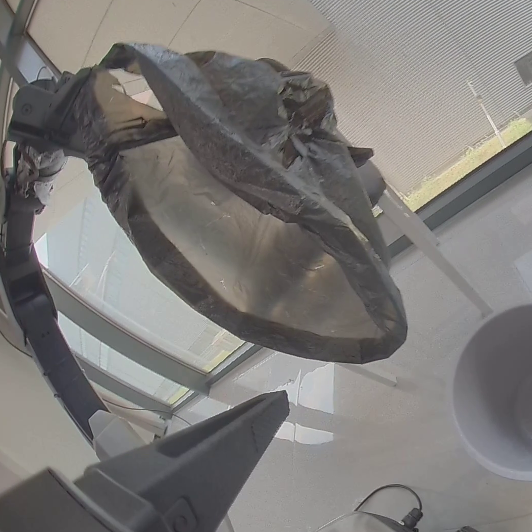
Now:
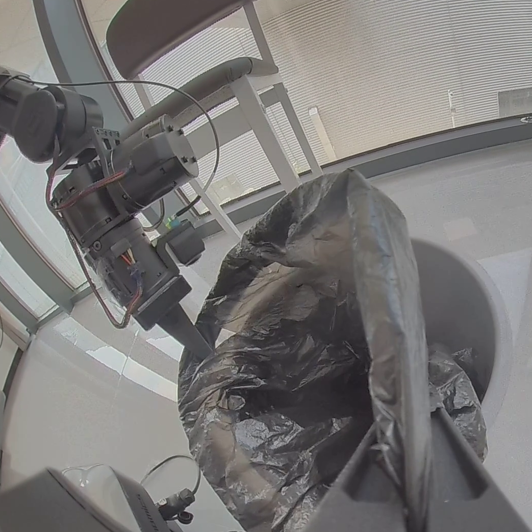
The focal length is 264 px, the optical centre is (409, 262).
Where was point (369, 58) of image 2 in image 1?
[421, 112]
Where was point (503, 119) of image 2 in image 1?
out of view
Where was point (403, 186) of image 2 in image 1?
[491, 212]
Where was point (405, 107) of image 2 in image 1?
[466, 140]
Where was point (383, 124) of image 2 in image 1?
[452, 162]
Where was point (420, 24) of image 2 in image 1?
[452, 65]
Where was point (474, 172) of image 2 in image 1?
out of view
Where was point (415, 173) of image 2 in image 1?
[496, 195]
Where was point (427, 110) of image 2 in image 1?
[485, 136]
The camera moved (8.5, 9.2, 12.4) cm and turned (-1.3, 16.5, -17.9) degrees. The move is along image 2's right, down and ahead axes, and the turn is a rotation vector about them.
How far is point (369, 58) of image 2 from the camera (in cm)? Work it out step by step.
Match in image 1: (421, 112)
Lens distortion: too large to triangulate
Depth: about 65.6 cm
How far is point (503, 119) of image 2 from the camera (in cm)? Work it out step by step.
Match in image 1: out of view, so can't triangulate
Depth: about 80.8 cm
